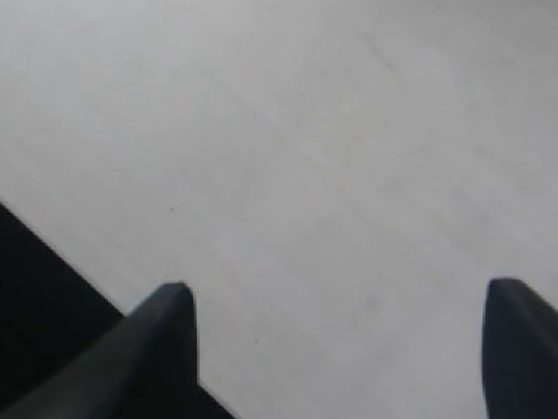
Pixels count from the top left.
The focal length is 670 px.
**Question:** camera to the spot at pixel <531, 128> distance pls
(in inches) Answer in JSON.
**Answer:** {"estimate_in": 10.8}

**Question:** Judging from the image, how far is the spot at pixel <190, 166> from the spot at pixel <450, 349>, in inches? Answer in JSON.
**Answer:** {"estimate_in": 5.2}

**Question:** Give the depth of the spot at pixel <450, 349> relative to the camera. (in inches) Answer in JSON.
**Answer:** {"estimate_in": 10.9}

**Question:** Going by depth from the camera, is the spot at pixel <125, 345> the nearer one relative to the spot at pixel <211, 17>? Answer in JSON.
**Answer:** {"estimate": true}

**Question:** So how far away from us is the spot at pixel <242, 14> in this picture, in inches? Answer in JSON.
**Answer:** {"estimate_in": 11.4}

